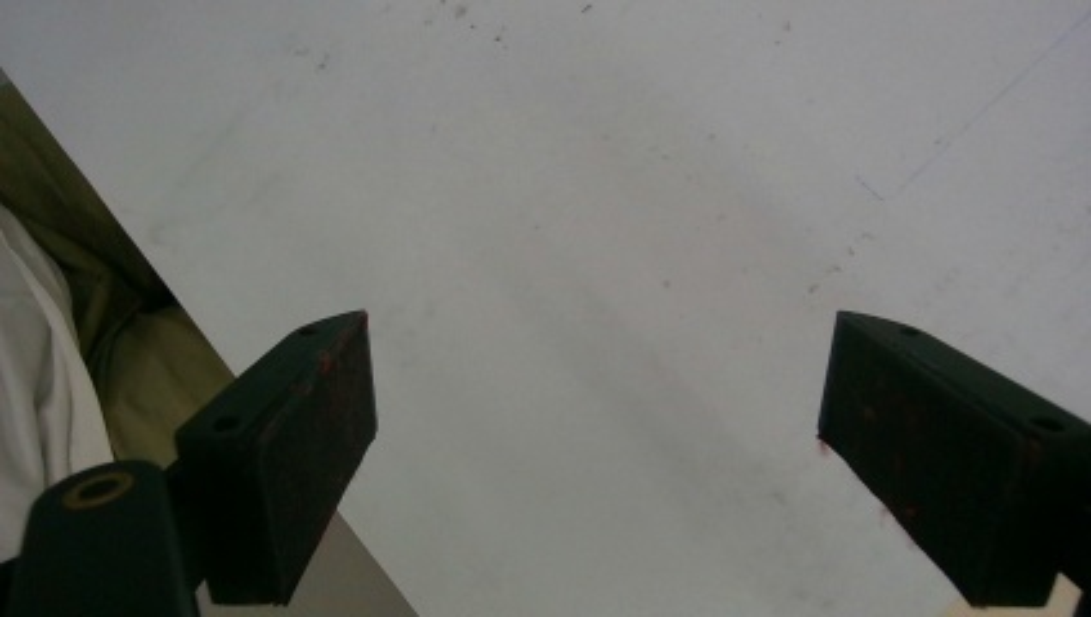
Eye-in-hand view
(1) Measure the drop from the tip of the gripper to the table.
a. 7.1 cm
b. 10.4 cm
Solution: b. 10.4 cm
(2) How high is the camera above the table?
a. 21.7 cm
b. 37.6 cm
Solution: a. 21.7 cm
